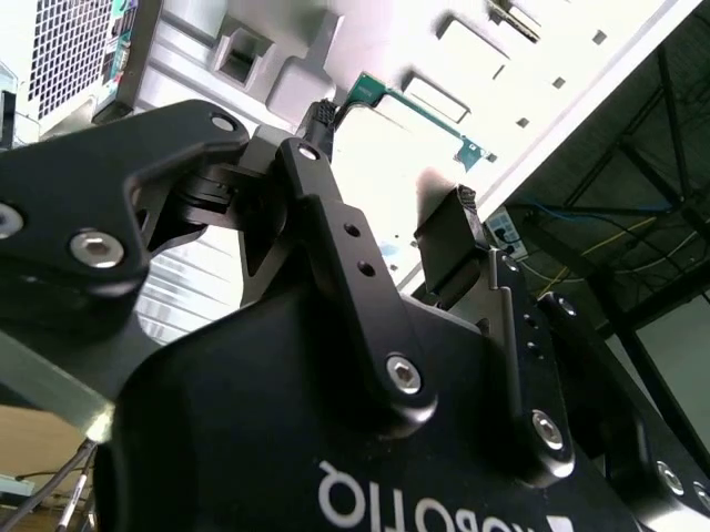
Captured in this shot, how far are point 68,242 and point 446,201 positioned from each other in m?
0.12

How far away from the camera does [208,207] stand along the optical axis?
4.46 inches

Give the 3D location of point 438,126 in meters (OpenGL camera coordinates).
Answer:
(0.029, 0.047, -0.150)

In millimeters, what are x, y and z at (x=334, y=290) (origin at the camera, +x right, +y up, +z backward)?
(-3, -5, -79)

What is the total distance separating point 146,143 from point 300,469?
0.07 m

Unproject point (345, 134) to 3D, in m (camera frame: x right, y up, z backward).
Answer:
(-0.002, 0.043, -0.145)

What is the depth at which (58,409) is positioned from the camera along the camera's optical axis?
63mm

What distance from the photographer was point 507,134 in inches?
15.03

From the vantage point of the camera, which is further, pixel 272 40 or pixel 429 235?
pixel 272 40

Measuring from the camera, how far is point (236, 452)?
56 millimetres

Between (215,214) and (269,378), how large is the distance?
0.06 metres

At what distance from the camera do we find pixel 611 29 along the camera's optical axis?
324 millimetres

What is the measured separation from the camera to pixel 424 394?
69 millimetres

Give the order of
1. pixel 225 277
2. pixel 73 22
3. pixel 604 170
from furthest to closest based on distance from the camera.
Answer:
pixel 604 170
pixel 225 277
pixel 73 22

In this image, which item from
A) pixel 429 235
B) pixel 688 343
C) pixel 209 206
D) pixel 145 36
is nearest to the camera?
pixel 209 206

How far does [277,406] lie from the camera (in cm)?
6.4

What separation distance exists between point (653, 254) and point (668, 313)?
367 millimetres

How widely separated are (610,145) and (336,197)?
1346 millimetres

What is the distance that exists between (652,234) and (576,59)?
1.35 metres

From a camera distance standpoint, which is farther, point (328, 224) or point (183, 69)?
point (183, 69)

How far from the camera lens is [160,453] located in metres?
0.05

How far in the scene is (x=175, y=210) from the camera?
0.11 meters
